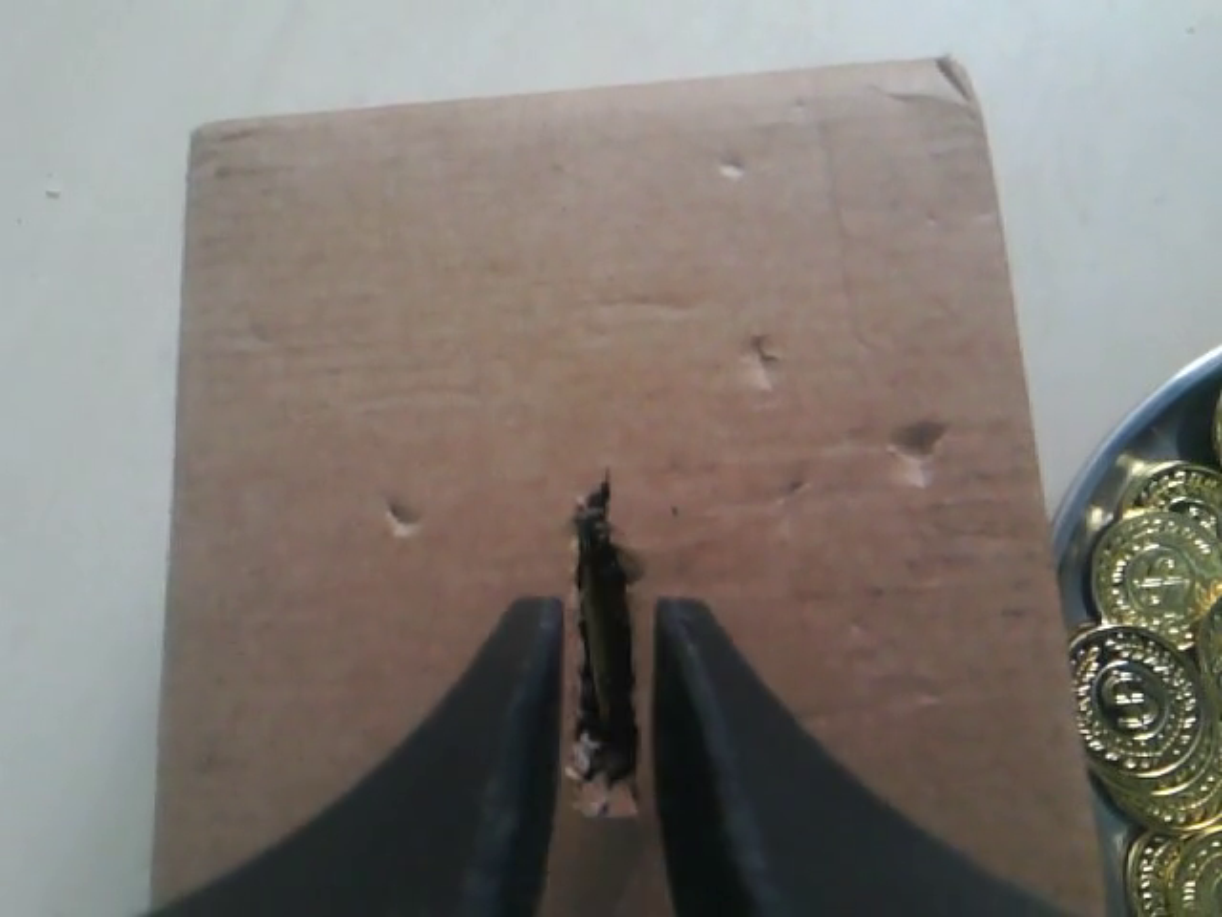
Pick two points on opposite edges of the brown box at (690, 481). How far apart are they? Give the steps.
True span ≈ 13.5 cm
Edges: (177, 473), (1040, 487)
Apparent span = √((1040 - 177)² + (487 - 473)²) = 863 px
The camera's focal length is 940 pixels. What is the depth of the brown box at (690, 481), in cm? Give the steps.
Depth = focal length × true span / apparent span = 940 × 13.5 / 863 = 14.7 cm
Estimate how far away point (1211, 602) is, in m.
0.227
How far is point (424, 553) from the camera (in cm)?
14.7
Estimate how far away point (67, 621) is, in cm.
26.4
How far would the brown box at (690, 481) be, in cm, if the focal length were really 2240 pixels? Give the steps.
Depth = focal length × true span / apparent span = 2240 × 13.5 / 863 = 35.0 cm
